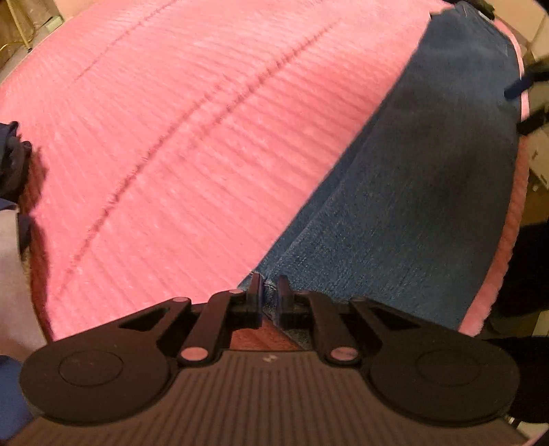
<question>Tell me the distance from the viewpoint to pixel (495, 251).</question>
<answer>Around 179 millimetres.</answer>
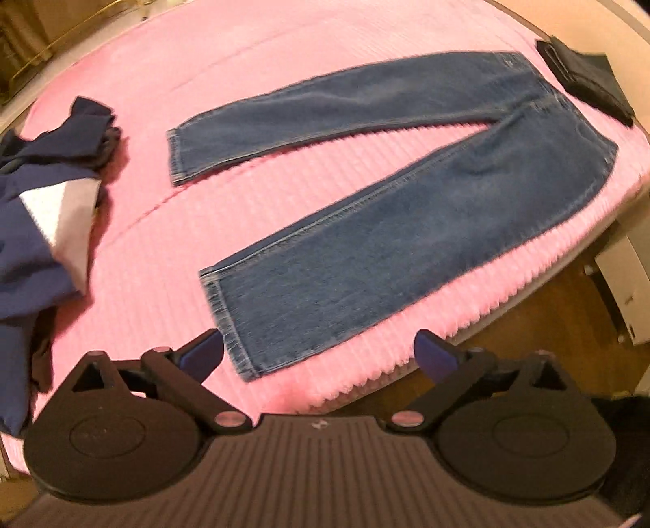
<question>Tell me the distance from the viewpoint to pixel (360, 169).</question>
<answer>Around 416 millimetres.</answer>
